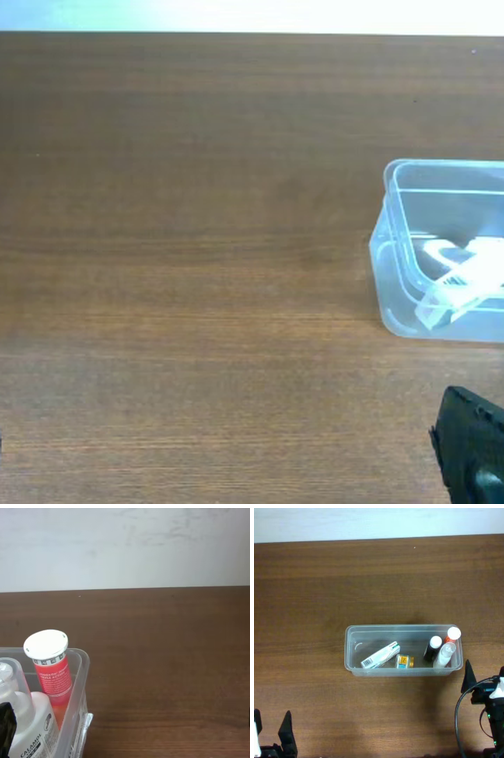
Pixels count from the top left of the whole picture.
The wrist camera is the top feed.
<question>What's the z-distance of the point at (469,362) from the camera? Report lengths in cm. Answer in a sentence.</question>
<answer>Relative to the camera, the point at (469,362) sits at a depth of 40.7 cm.</answer>
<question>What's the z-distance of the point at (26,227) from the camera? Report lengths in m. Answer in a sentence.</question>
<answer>The range from the camera to the point at (26,227) is 0.454 m.</answer>
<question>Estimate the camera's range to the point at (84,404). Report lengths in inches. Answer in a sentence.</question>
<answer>Measured from the camera, the point at (84,404) is 14.1 in away.</answer>
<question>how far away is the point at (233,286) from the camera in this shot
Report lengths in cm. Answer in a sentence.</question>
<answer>The depth of the point at (233,286) is 43.2 cm.</answer>
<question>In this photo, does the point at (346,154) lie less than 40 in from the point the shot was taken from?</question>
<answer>yes</answer>
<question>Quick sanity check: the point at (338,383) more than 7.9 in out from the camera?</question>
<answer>yes</answer>
